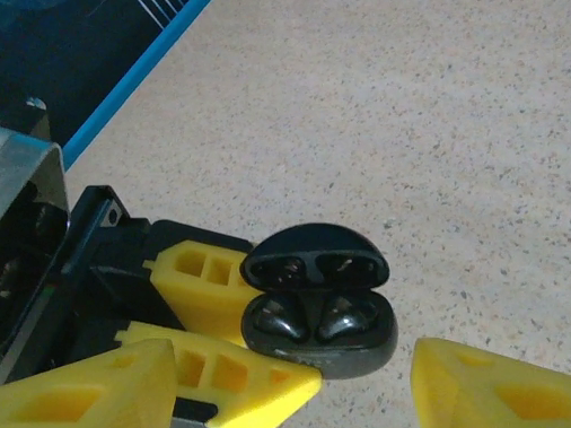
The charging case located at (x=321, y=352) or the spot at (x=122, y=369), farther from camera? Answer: charging case located at (x=321, y=352)
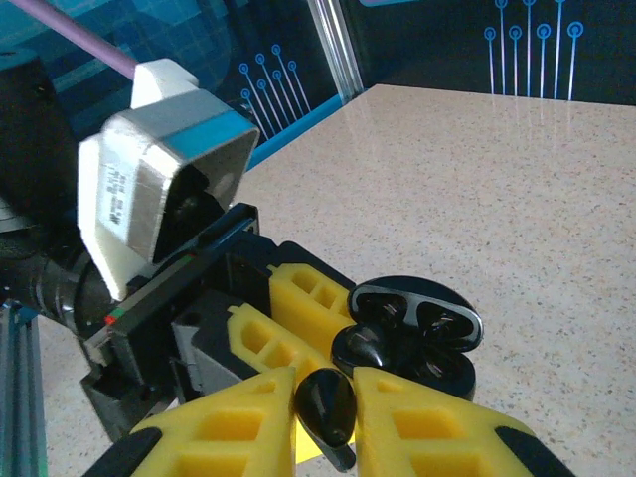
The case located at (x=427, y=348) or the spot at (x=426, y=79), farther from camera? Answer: spot at (x=426, y=79)
